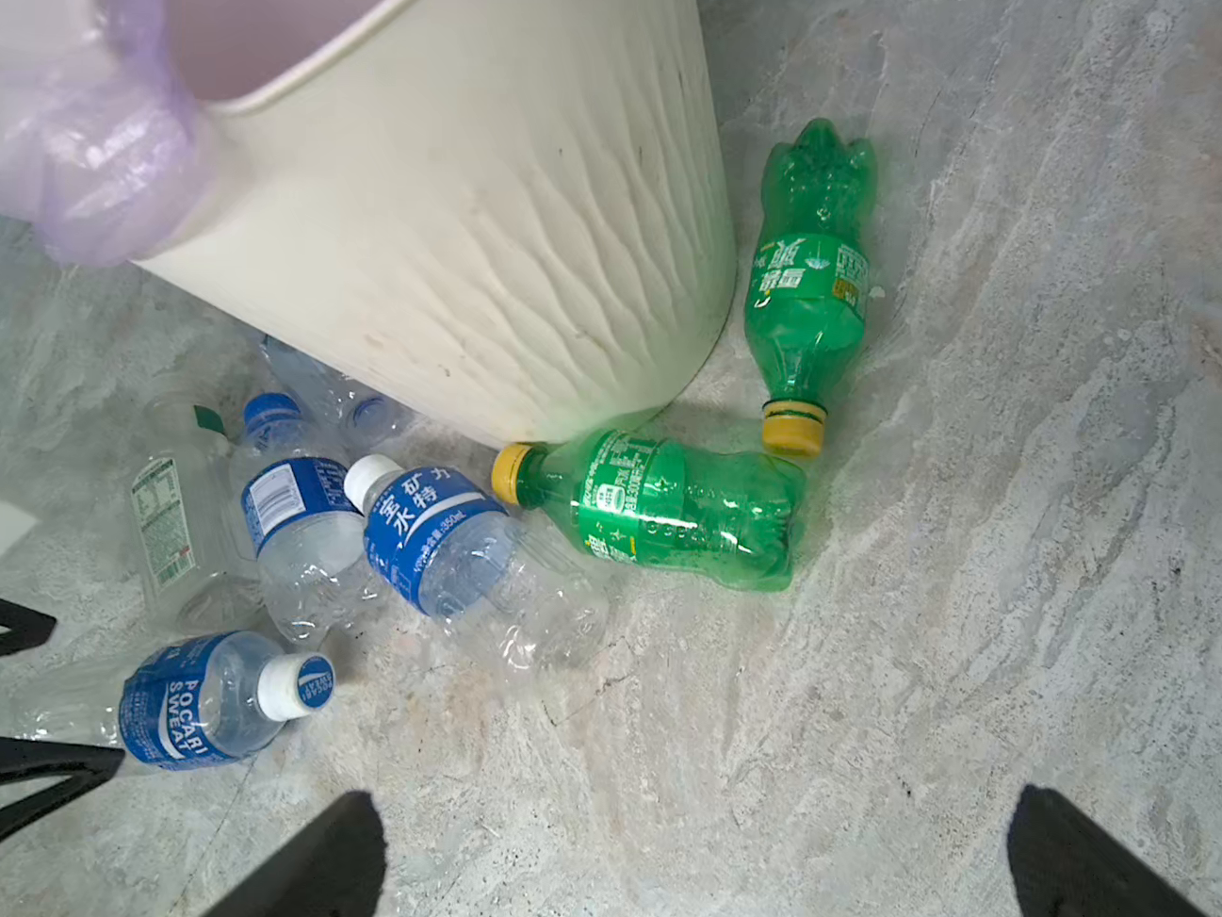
- If the green bottle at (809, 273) were picked up and set down at the white cap at (294, 690), which way would it have moved across the image: left or right?
= left
- Toward the white cap at (294, 690): must the yellow cap at (790, 418) shift left or right in the frame?
= left
- Is the green bottle too wide for gripper fingers that max out at 9cm? (Y/N)
= N.
- Image-space vertical direction of the green bottle relative to the yellow cap at (790, 418): up or down?
= up
- Ignoring horizontal offset, is the yellow cap at (790, 418) down or up from the white cap at (294, 690) in the frame?
= up
